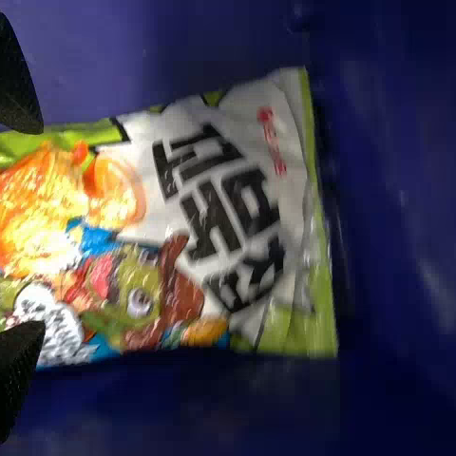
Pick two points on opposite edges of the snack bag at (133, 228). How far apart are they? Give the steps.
Actual span ≈ 13.3 cm
Opposite edges: (115, 118), (153, 348)
Span in pixels = √((153 - 115)² + (348 - 118)²) = 233 px
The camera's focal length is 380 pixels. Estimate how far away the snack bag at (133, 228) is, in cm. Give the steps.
Depth = focal length × actual span / span in pixels = 380 × 13.3 / 233 = 21.7 cm
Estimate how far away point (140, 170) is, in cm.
20.5
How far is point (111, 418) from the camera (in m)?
0.176
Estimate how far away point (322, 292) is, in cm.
21.6
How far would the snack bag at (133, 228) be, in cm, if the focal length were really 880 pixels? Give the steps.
Depth = focal length × actual span / span in pixels = 880 × 13.3 / 233 = 50.2 cm
